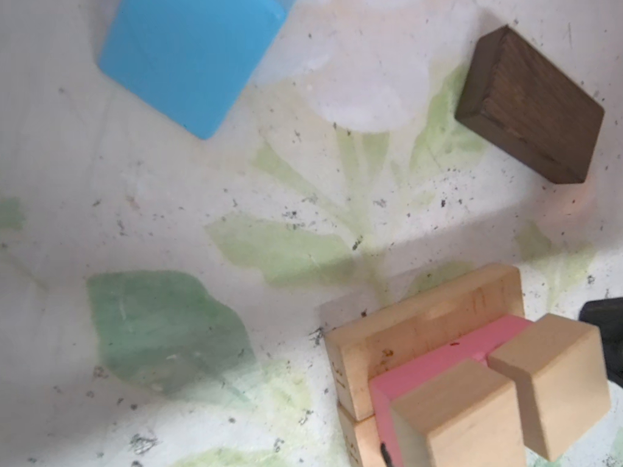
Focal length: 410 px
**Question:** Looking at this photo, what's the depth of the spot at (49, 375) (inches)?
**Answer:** 4.4 in

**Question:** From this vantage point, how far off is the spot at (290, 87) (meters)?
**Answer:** 0.126 m

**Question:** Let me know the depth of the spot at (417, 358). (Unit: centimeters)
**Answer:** 12.6 cm

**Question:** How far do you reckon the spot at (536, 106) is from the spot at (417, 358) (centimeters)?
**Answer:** 9.3 cm

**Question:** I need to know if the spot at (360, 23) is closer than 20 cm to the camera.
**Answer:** yes

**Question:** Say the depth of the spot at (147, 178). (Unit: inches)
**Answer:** 4.6 in

